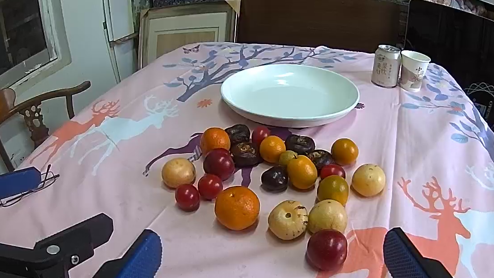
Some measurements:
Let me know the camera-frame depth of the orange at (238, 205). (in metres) 0.284 m
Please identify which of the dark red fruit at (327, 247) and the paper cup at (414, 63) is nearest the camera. the dark red fruit
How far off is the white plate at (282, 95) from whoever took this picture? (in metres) 0.544 m
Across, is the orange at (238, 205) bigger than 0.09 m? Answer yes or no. no
